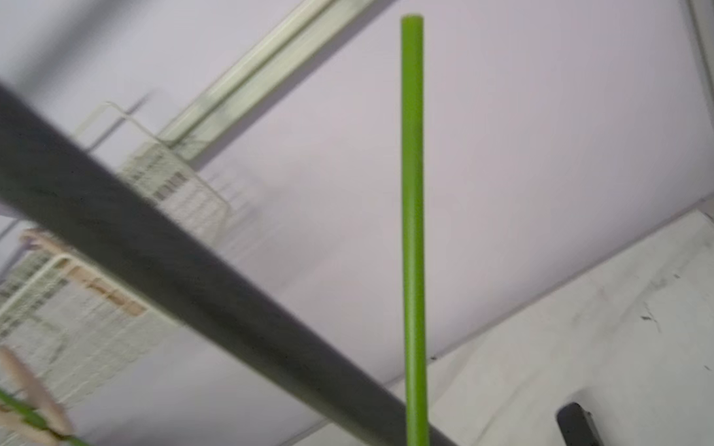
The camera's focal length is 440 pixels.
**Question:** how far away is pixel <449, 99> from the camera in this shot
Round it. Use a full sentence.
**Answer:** Looking through the camera, pixel <449, 99> is about 42 cm away.

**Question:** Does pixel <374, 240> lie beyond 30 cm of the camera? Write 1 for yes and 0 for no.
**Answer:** 1

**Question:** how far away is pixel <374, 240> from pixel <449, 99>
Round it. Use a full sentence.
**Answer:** In the real scene, pixel <449, 99> and pixel <374, 240> are separated by 17 cm, point to point.

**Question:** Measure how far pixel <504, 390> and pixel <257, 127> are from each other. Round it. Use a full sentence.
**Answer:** As the crow flies, pixel <504, 390> to pixel <257, 127> is 37 cm.

